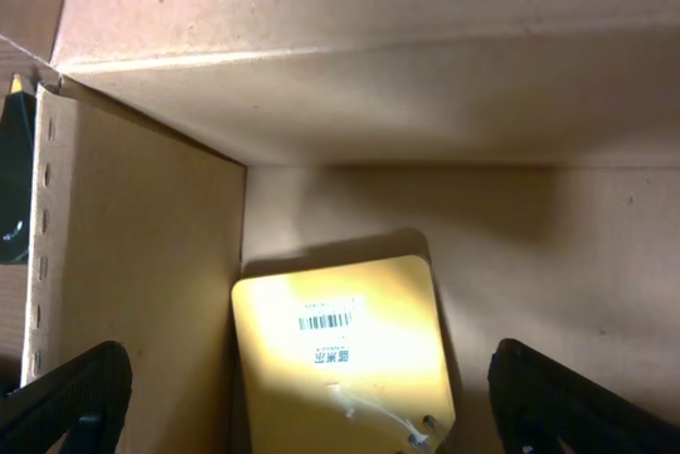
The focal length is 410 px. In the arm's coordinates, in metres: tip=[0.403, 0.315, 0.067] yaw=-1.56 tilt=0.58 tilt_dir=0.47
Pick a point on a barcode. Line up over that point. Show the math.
Barcode: pixel (325, 322)
Spot straight below the gripper: (349, 332)
Offset right in the picture ~ -0.009 m
Offset up in the picture ~ 0.003 m
Picture right, in the arm's axes = (cos(yaw), sin(yaw)) = (cos(-1.56), sin(-1.56)) = (0.011, -1.000)
Picture up, in the arm's axes = (-sin(yaw), cos(yaw)) = (1.000, 0.011)
Move = offset right * picture right + offset up * picture up = -0.009 * (0.011, -1.000) + 0.003 * (1.000, 0.011) = (0.003, 0.009) m
New position = tip + move = (0.403, 0.315) + (0.003, 0.009) = (0.406, 0.324) m
Length of the move = sqrt(0.003**2 + 0.009**2) = 0.009 m
Lined up to begin with (within 0.02 m)? 0.009 < 0.02, so yes
